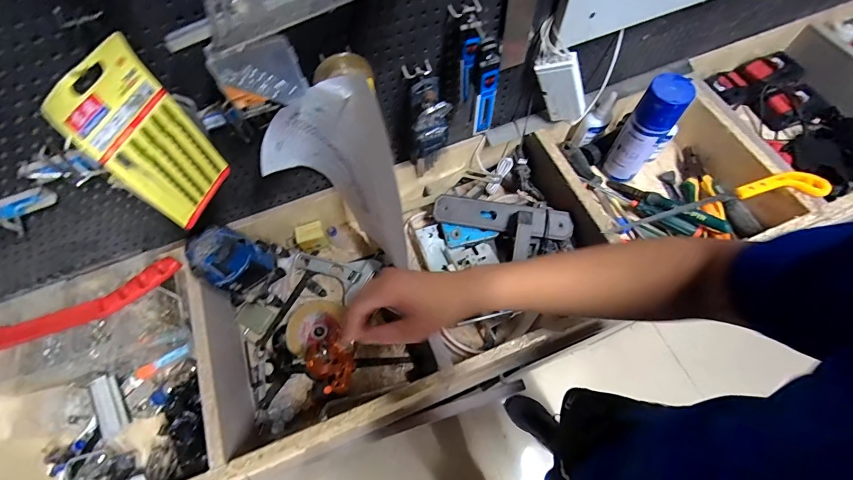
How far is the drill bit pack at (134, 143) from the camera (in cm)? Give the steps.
Edges: (69, 69), (199, 217)
True size parallel to the image plane ≈ 18.4 cm
Apparent size = sqrt((199 - 69)^2 + (217 - 69)^2) = 197 px
Focal length ≈ 380 px
Distance = focal length * true size / apparent size = 380 * 18.4 / 197 = 35.5 cm
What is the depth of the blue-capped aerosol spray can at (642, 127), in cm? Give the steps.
Edges: (682, 75), (609, 179)
True size parallel to the image plane ≈ 21.6 cm
Apparent size = sqrt((682 - 609)^2 + (179 - 75)^2) = 127 px
Distance = focal length * true size / apparent size = 380 * 21.6 / 127 = 64.6 cm
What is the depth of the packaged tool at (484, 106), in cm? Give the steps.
Edges: (490, 70), (480, 133)
True size parallel to the image plane ≈ 7.9 cm
Apparent size = sqrt((490 - 480)^2 + (133 - 70)^2) = 64 px
Distance = focal length * true size / apparent size = 380 * 7.9 / 64 = 46.9 cm
